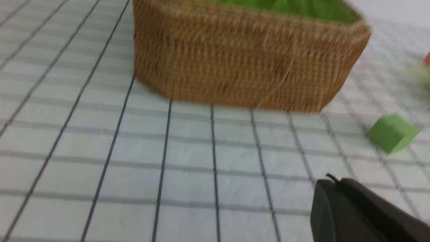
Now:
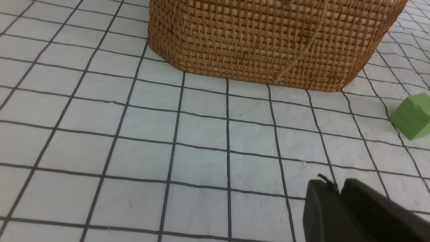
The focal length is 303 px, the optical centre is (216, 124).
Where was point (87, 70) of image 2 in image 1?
[78, 103]
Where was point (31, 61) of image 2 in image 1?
[23, 96]
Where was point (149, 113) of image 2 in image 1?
[138, 139]
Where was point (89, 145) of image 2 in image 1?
[81, 171]
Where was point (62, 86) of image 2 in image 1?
[54, 117]
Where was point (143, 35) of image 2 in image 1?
[131, 68]
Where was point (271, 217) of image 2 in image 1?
[259, 231]
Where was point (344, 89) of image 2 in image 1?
[323, 109]
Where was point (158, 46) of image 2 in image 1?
[145, 77]
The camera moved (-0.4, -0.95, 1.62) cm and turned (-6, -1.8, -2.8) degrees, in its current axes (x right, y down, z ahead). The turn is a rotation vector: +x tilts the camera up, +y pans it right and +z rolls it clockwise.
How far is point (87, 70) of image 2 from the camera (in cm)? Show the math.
Match in image 1: (78, 103)
Lens distortion: small
Without the rotation = (78, 103) rotated by (6, 1.8, 2.8) degrees = (89, 65)
Shift in y = 65 - 70 = -5 px, too small to triangulate
Depth by eye: about 30.2 cm
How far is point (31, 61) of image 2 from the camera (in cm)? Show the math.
Match in image 1: (23, 96)
Lens distortion: small
Without the rotation = (23, 96) rotated by (6, 1.8, 2.8) degrees = (35, 55)
Shift in y = 55 - 61 = -6 px, too small to triangulate
Depth by eye: about 29.6 cm
